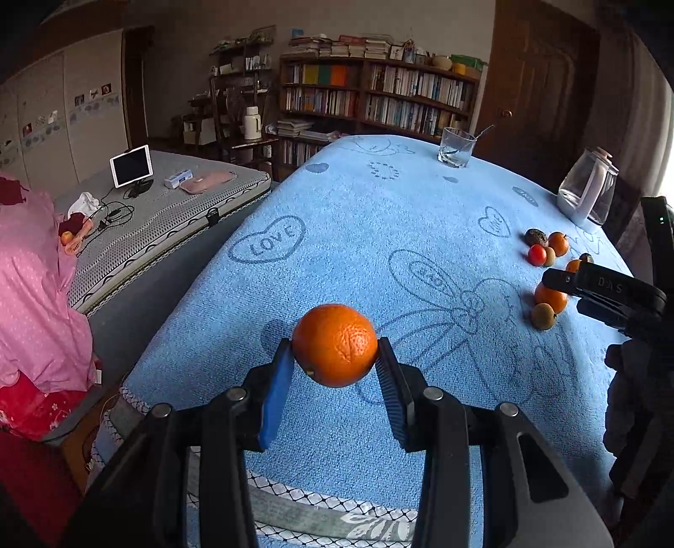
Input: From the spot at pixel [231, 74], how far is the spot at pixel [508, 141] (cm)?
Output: Close to 282.4 cm.
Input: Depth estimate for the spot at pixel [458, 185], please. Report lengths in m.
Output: The camera is 0.385 m from the spot at pixel [458, 185].
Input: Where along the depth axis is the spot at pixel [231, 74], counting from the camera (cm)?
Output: Maybe 205.4 cm.
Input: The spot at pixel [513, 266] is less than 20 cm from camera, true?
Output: No.
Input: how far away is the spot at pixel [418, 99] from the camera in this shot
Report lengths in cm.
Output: It's roughly 143.1 cm from the lens.
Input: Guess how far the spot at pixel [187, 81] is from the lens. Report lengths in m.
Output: Roughly 2.327 m from the viewpoint.
